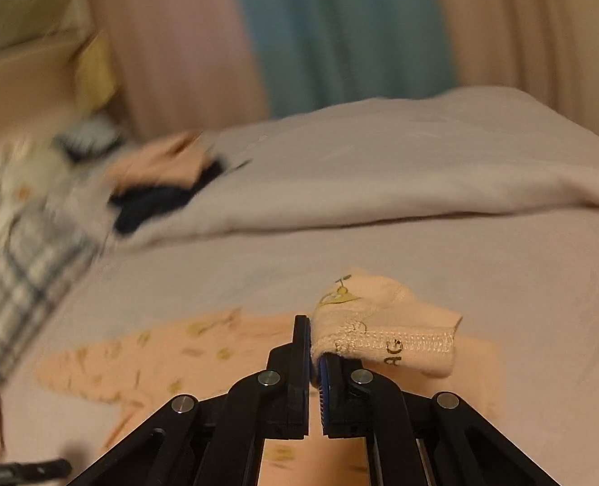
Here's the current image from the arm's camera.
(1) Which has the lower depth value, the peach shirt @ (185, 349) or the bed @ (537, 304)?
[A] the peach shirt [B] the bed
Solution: [B] the bed
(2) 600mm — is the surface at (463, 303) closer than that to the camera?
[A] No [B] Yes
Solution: [B] Yes
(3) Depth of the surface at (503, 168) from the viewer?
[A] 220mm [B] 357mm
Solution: [B] 357mm
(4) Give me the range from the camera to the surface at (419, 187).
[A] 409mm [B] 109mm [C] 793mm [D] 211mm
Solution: [A] 409mm
